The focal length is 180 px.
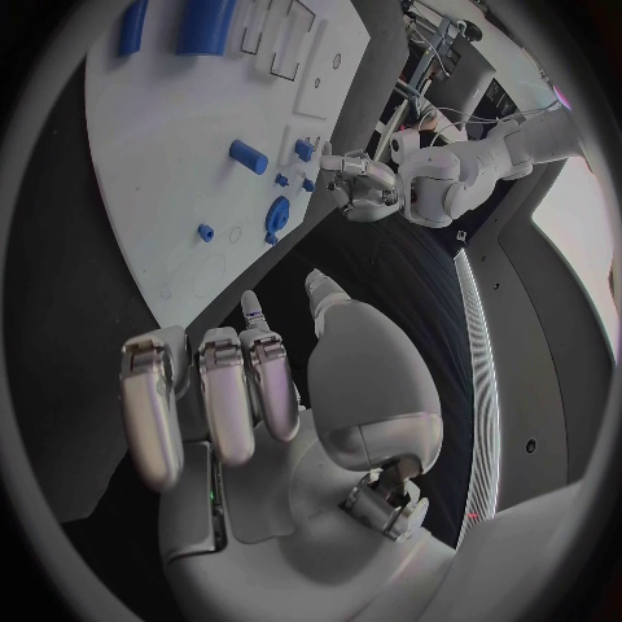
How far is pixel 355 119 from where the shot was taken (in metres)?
0.34

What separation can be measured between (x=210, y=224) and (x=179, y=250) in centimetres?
4.2

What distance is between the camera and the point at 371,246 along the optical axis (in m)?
1.22

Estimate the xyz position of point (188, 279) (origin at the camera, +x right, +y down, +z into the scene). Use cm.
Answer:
(-15.1, -3.2, 19.1)

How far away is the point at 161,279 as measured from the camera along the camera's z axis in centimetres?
13.5

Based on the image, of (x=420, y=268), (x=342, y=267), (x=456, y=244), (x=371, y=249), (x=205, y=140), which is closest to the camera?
(x=205, y=140)

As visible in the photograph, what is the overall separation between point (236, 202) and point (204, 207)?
0.05 metres

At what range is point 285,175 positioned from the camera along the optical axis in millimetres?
259

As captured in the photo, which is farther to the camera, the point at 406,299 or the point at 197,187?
the point at 406,299

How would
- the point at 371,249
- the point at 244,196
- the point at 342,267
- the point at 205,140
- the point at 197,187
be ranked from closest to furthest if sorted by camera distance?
the point at 205,140, the point at 197,187, the point at 244,196, the point at 342,267, the point at 371,249

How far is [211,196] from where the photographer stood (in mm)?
144

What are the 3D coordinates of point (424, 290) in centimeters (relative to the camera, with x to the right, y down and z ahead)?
(96.9, -13.2, 123.7)

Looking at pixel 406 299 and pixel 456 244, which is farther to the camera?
pixel 456 244

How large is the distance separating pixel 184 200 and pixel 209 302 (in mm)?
169

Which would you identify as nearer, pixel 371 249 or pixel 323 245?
pixel 323 245

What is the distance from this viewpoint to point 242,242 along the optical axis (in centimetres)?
26.5

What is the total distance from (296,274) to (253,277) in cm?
42.9

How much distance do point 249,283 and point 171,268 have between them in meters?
0.25

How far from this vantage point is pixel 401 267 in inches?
49.49

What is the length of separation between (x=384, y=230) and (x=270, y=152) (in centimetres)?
158.8

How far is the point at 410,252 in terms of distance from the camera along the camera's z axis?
59.01 inches

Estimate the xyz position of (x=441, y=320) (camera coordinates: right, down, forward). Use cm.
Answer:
(106.9, 6.3, 113.9)

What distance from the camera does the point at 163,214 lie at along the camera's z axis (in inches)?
4.17
